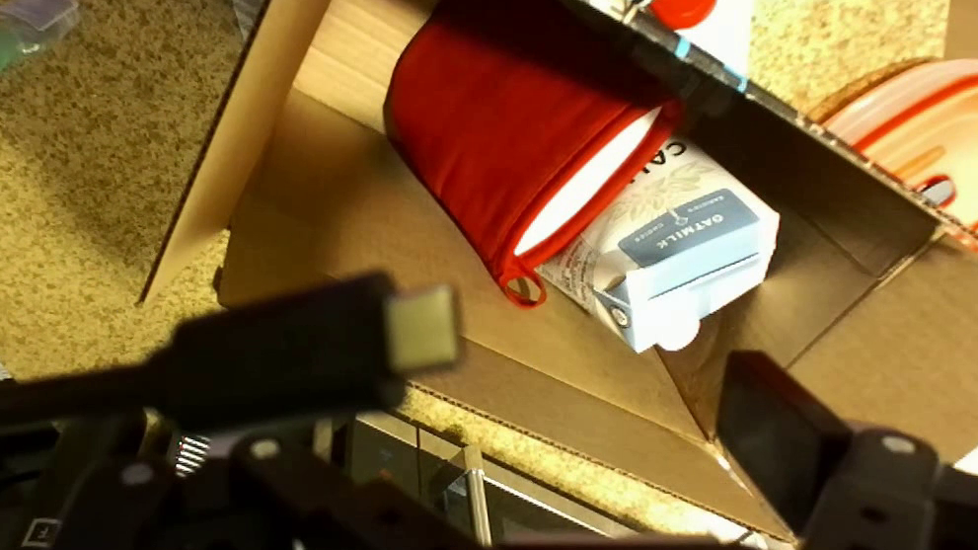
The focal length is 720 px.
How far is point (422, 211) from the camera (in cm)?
48.8
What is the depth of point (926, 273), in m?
0.36
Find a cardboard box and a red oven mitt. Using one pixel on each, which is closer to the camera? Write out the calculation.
Cardboard box: pixel (880, 310), depth ≈ 37.9 cm
Red oven mitt: pixel (529, 120), depth ≈ 43.4 cm
Comparison: 37.9 < 43.4
Closer: cardboard box
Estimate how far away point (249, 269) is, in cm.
32.1
